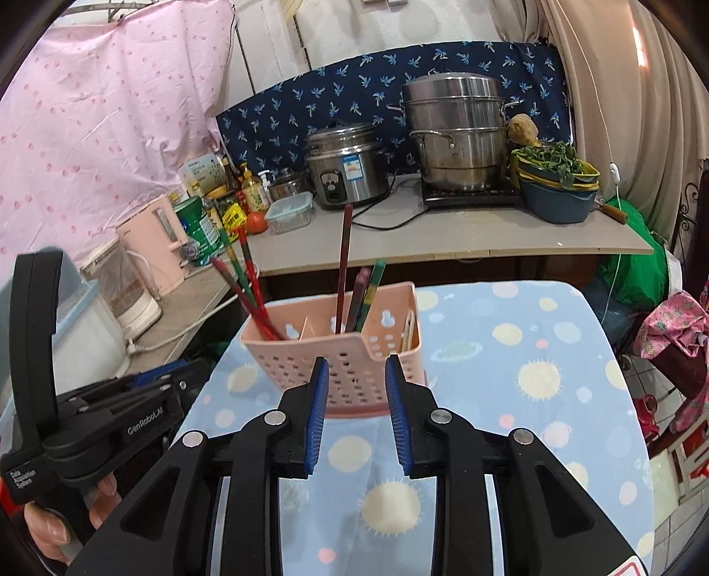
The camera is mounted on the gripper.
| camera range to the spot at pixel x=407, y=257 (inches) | 21.3 |
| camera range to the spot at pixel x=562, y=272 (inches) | 23.1 |
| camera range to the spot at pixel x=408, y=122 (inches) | 24.5 |
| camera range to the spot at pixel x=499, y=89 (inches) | 18.5 |
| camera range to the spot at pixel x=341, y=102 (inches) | 32.6 |
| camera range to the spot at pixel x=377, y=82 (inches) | 29.6 |
